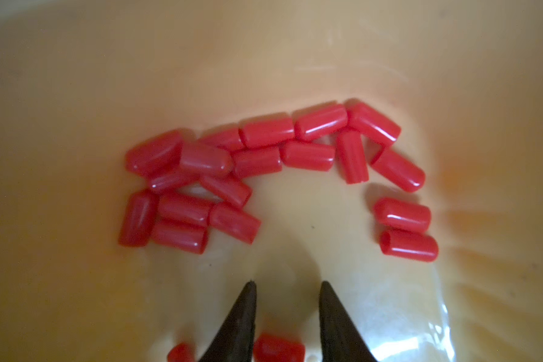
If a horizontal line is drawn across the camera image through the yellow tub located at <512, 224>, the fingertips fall below it.
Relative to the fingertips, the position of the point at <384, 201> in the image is higher.
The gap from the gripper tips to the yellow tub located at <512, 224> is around 3.3 in.
